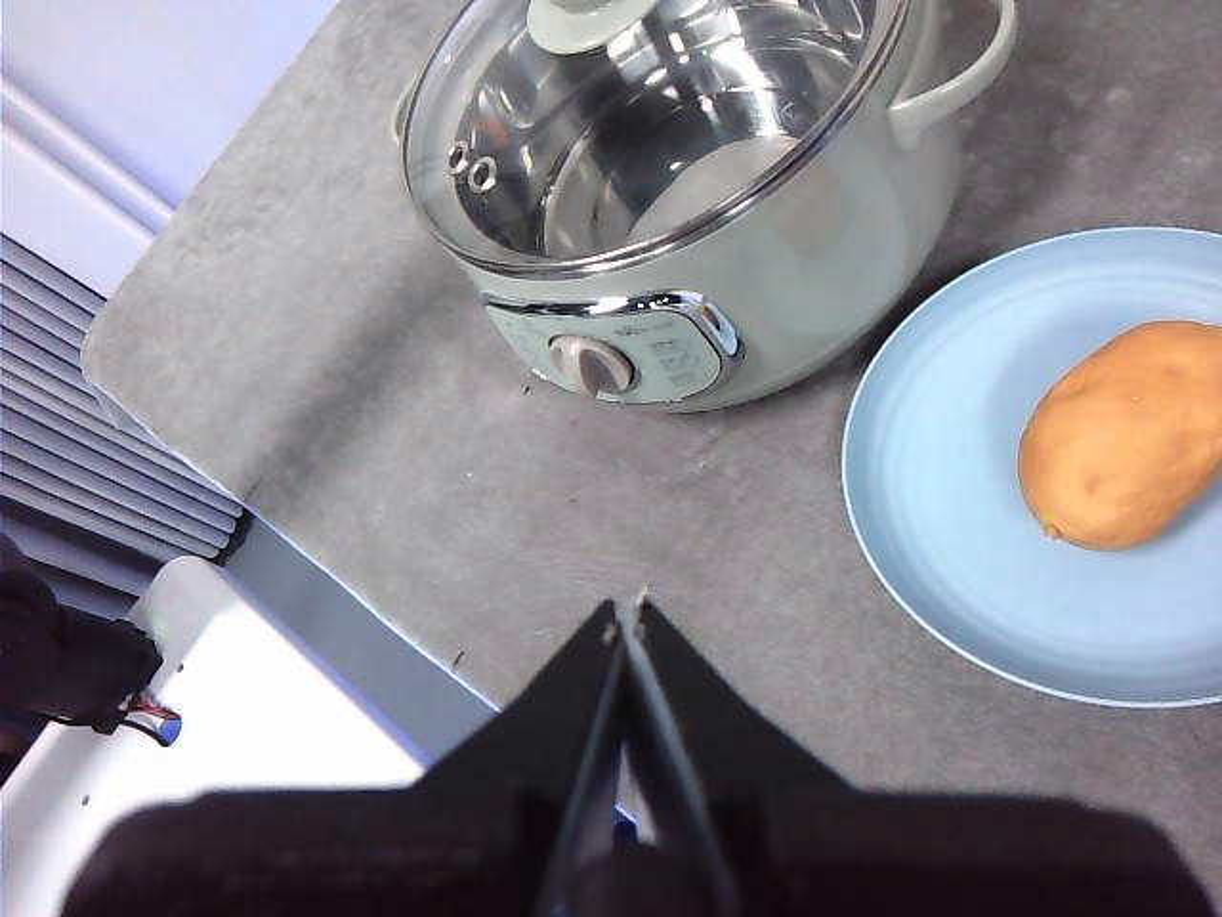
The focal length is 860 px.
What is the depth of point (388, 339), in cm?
58.1
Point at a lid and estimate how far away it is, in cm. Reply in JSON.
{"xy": [579, 157], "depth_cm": 46.5}
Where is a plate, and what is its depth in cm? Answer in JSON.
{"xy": [1117, 629], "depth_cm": 32.1}
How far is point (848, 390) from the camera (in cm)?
41.7
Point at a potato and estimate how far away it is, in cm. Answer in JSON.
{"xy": [1121, 444], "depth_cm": 29.9}
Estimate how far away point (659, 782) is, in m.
0.10
